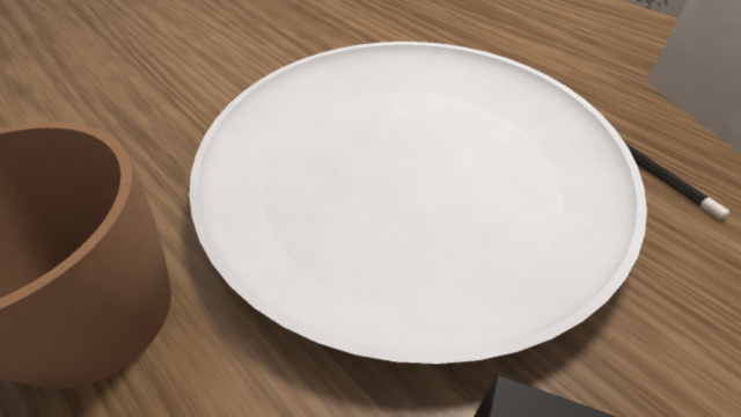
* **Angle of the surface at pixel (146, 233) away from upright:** 6 degrees
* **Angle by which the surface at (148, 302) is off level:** 79 degrees
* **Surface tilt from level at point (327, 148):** 0 degrees
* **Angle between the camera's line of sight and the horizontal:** 49 degrees
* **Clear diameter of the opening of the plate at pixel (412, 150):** 26.3 centimetres
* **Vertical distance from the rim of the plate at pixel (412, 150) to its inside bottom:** 2.3 centimetres
